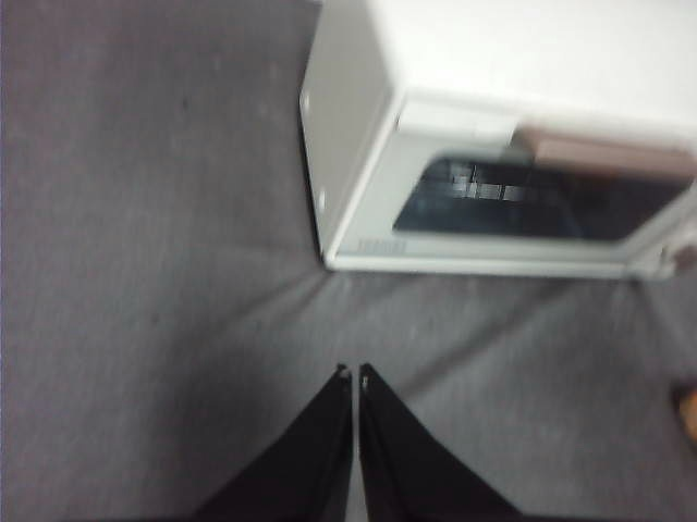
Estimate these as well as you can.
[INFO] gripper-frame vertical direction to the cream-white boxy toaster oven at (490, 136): up
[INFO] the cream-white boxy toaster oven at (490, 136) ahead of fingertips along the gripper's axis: 20 cm
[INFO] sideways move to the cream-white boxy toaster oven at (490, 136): 8 cm right
